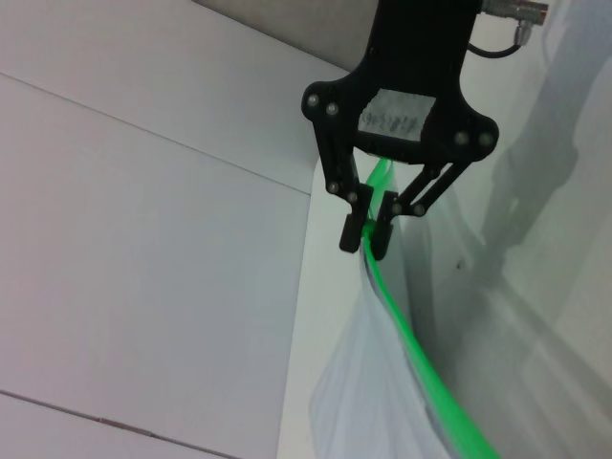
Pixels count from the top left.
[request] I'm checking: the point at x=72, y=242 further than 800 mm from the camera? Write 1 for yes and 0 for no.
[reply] 0
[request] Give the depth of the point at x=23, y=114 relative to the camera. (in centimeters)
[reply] Roughly 68.6 cm.
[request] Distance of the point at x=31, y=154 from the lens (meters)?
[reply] 0.664 m.
